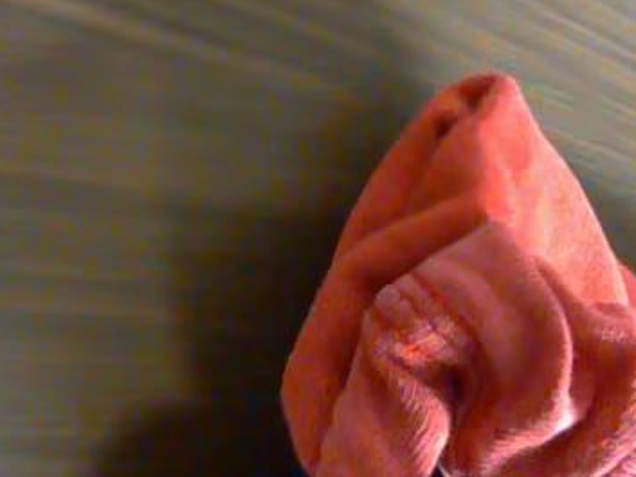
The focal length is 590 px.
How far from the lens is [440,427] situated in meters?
0.07

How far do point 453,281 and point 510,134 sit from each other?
1.34 inches

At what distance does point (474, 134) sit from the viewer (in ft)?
0.30

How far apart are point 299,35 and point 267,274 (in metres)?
0.04

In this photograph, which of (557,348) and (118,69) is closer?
(557,348)

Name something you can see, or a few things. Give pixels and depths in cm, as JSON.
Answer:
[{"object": "T-shirt", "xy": [514, 351], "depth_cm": 7.1}]

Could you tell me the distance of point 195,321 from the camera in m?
0.11

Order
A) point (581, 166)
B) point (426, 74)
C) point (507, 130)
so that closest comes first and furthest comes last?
point (507, 130) < point (426, 74) < point (581, 166)

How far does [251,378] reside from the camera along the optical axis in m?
0.11

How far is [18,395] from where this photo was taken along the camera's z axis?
99mm

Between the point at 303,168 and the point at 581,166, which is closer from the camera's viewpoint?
the point at 303,168

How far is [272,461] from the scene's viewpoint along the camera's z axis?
119mm

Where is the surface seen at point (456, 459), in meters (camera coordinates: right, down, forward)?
(0.018, 0.028, 0.072)

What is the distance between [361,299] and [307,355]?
0.01 metres

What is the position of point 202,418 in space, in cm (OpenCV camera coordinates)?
(-2.2, 3.4, 11.2)

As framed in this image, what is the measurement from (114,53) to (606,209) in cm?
11.8

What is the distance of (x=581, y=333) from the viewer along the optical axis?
72mm

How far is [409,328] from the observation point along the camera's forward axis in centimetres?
7.4
